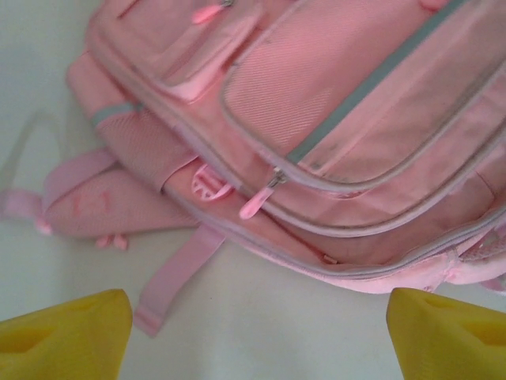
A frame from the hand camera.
Given the location of the bag @ (326, 134), the move that brings the pink buckle @ (209, 186) there in camera terms is 84 mm right, 34 mm up and 45 mm back.
Carrying the bag @ (326, 134) to the pocket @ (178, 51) means a horizontal move to the left in the frame.
Vertical direction in the photo, the pocket to the pink buckle: down.
